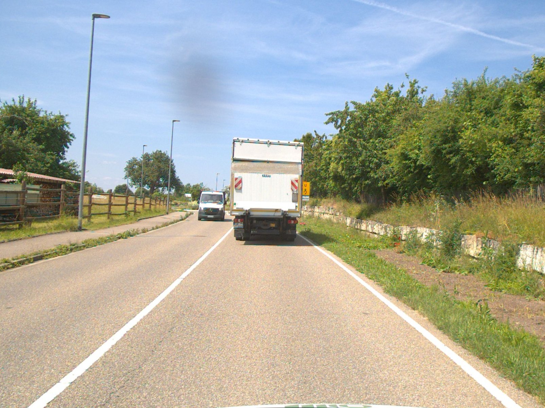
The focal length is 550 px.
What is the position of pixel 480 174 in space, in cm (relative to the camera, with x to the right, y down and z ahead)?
(739, -101, 1921)

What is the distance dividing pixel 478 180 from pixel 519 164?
3434 mm

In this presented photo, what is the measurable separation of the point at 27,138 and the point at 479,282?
40.7 metres

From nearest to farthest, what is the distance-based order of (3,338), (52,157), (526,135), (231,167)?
(3,338), (526,135), (231,167), (52,157)

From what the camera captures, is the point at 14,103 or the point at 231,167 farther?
the point at 14,103

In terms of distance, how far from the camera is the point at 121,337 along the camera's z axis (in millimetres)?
6248

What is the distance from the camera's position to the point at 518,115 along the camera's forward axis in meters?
16.2

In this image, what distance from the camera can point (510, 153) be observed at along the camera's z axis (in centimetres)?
1572

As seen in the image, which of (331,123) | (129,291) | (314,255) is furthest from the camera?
(331,123)

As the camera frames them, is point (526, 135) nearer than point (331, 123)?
Yes

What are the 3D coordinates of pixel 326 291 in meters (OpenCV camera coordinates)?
(0.95, 1.47, 9.68)

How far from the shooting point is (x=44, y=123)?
145 feet

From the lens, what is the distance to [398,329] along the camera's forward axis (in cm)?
669

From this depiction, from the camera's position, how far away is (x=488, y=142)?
660 inches

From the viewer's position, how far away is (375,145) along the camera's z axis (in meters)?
27.3

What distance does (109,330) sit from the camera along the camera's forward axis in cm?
660

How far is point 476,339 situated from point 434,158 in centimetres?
1412

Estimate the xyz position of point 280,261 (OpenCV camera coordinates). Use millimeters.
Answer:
(225, 1449, 14538)

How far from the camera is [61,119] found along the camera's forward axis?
44.0 m

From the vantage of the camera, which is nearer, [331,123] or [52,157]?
[331,123]

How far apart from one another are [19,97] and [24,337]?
42.5 meters

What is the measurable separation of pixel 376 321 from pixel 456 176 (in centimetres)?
1365

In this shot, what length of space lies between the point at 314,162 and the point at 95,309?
43.3 meters
